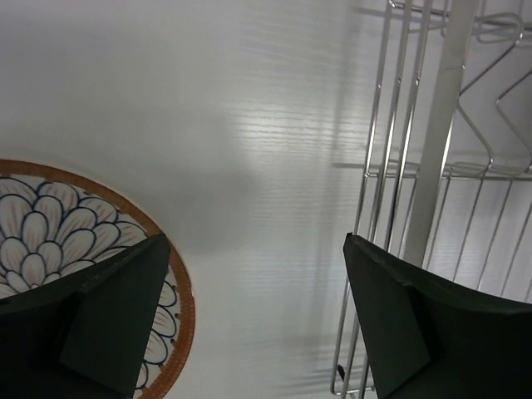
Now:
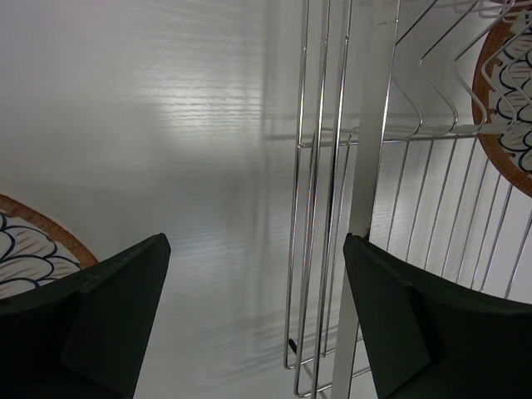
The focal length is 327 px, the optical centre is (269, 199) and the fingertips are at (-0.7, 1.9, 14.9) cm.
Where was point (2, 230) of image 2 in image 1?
[113, 223]
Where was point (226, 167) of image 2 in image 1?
[295, 190]
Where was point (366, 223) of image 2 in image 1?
[420, 253]
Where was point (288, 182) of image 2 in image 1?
[353, 209]
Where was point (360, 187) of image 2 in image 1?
[417, 218]
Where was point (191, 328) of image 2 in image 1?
[247, 336]
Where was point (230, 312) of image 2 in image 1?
[284, 328]
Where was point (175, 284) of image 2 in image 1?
[237, 293]
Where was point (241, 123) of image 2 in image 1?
[314, 151]
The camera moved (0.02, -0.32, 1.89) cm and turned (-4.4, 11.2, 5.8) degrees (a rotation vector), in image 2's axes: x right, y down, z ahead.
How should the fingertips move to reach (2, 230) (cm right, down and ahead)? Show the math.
Match in image 1: (113, 223)
Lens distortion: small, but the point shifts too little to triangulate reliably
Estimated depth ≈ 16.3 cm
Right of the camera ≈ -13.5 cm
Down from the camera ≈ 1.6 cm
From the fingertips = (right, down, depth) - fingertips = (-13.5, 1.6, 16.3) - (-0.7, 1.9, 14.9) = (-12.8, -0.3, 1.4) cm
If I closed now, would that point be between the fingertips? no
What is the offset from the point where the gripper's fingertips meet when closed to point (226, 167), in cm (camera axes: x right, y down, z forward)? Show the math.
Match in image 1: (295, 190)
Lens distortion: small
Corrected for the turn = (295, 190) rotated by (4.4, -11.2, -5.8) degrees = (229, 165)
Parallax in x = 229 - 226 = 3 px, too small to triangulate
Estimated depth ≈ 22.0 cm
Right of the camera = (x - centre x) · depth / focal length = (226 - 269) · 22.0 / 327 = -2.9 cm
Down from the camera = (y - centre y) · depth / focal length = (167 - 199) · 22.0 / 327 = -2.2 cm
From the fingertips = (right, down, depth) - fingertips = (-2.9, -2.2, 22.0) - (-0.7, 1.9, 14.9) = (-2.2, -4.1, 7.1) cm
If I closed now, would that point be between the fingertips? no
